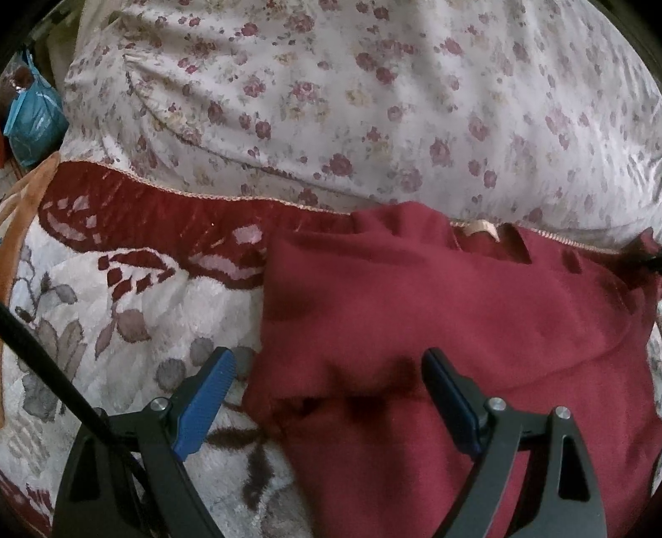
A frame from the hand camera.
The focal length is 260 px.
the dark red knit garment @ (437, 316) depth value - 0.13 m
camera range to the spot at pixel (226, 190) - 0.29 m
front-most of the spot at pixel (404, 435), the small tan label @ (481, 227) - The spot at pixel (404, 435)
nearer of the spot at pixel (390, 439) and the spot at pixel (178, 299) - The spot at pixel (390, 439)
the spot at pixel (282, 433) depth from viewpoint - 0.11 m
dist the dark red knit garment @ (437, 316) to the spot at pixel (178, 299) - 0.18 m
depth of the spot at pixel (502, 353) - 0.12 m
